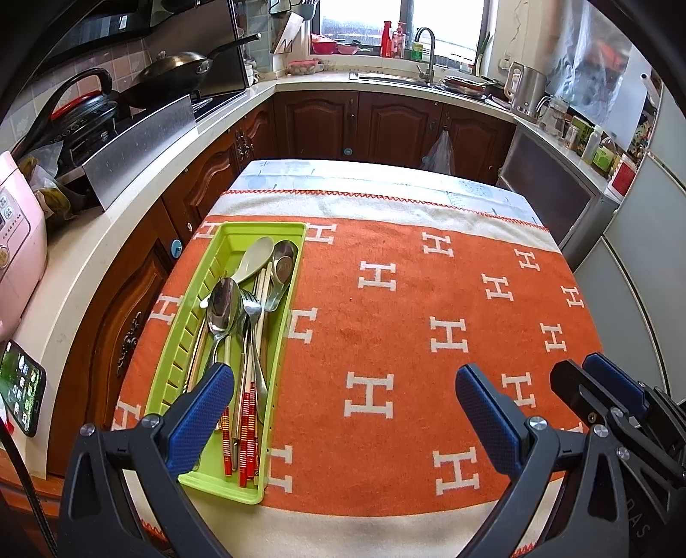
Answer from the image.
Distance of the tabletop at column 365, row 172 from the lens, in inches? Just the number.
19.7
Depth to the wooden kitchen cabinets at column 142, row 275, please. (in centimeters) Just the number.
35.2
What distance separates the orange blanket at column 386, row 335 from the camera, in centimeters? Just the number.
27.8
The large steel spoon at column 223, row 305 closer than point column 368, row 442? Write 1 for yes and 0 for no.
0
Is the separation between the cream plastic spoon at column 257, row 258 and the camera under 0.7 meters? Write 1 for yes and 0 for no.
1
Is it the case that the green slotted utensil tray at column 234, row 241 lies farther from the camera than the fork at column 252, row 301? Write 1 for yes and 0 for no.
1
